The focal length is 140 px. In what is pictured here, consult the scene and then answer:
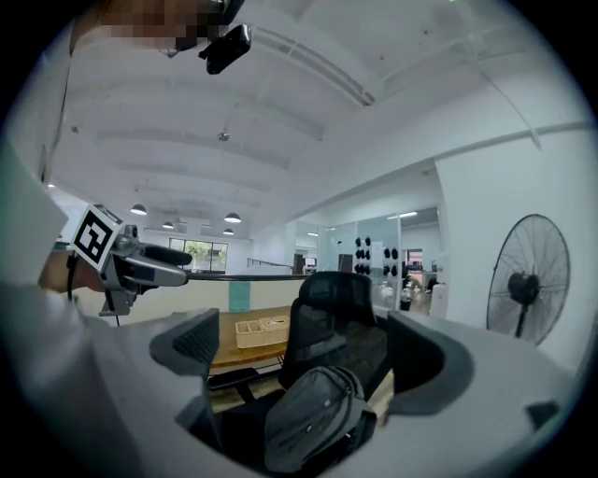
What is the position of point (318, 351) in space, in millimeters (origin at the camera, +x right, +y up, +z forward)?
(79, -471, 506)

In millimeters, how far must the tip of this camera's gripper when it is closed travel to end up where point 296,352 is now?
679

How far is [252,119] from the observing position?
2.12m

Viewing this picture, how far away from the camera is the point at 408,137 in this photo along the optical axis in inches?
42.25

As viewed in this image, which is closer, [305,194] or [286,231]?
[305,194]

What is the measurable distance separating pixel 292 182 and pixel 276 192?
110.9 centimetres

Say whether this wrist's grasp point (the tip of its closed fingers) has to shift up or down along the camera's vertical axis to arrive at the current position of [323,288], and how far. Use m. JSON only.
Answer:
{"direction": "down", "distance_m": 0.153}

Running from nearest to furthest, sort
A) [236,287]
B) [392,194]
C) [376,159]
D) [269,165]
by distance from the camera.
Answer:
1. [236,287]
2. [376,159]
3. [392,194]
4. [269,165]

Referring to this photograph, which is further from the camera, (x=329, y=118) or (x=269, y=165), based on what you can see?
(x=269, y=165)

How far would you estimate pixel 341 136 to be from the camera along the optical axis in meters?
1.97

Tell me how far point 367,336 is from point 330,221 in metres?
4.71

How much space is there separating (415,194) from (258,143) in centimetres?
378.3

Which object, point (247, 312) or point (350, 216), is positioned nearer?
point (247, 312)

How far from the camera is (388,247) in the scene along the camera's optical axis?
310.1cm

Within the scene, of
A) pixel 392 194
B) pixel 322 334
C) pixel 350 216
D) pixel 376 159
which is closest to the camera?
pixel 322 334

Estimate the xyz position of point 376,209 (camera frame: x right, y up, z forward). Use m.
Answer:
(2.049, 0.846, 3.451)

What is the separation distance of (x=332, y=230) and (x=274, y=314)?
414.4 cm

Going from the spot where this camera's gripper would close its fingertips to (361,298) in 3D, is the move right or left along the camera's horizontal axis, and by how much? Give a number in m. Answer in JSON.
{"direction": "right", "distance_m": 0.216}

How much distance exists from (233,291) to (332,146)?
260.3cm

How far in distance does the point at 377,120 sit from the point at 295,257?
2.88 meters

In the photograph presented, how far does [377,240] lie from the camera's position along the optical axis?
335.9cm

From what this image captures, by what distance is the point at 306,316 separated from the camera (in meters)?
0.62

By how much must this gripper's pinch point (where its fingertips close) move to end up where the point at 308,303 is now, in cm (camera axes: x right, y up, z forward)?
(4.9, -23.8, 50.9)

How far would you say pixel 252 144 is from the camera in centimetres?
282.6

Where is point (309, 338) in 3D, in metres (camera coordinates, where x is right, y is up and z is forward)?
(0.046, -0.444, 0.564)

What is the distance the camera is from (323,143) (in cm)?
235.5

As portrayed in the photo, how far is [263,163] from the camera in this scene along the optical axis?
3.46 metres
